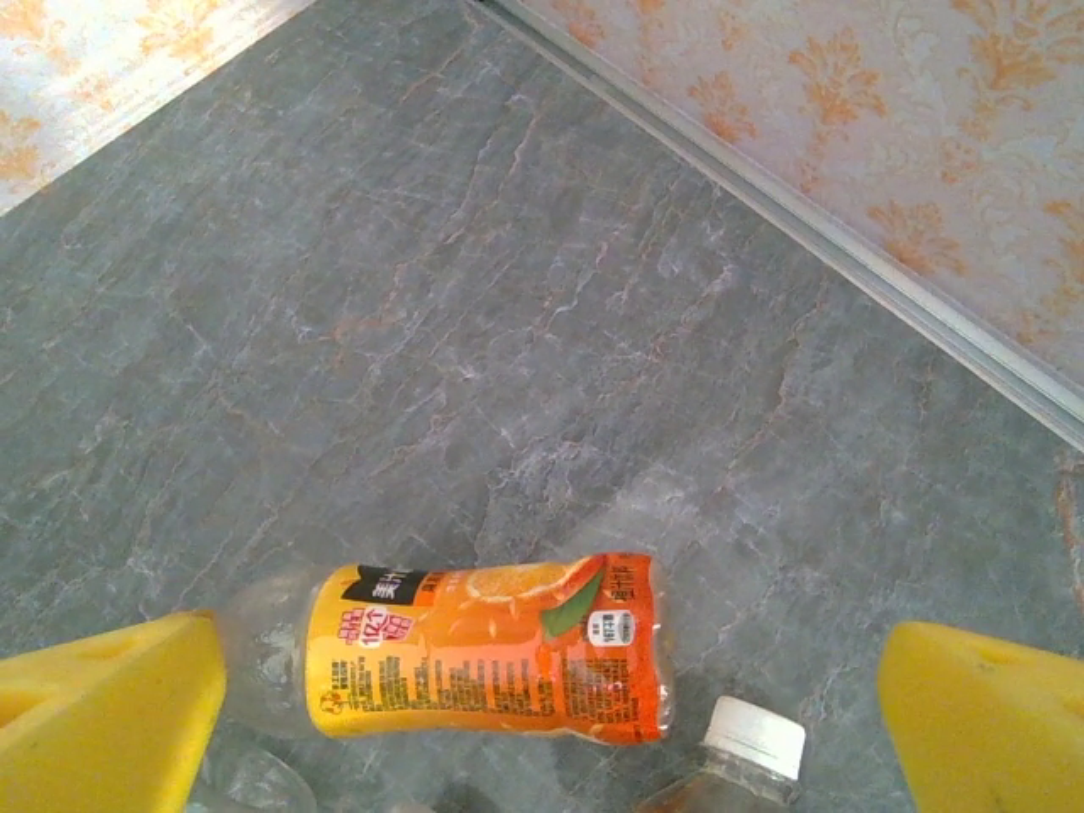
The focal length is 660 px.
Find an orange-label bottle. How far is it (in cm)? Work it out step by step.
Position in the image: (544, 647)
Edges: (307, 648), (659, 648)
Span in pixels = 659 - 307 = 352 px
Actual span ~ 12.1 cm
Depth = focal length * actual span / span in pixels = 660 * 12.1 / 352 = 22.7 cm
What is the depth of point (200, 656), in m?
0.088
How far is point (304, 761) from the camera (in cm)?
27.5
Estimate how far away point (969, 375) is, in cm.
28.9
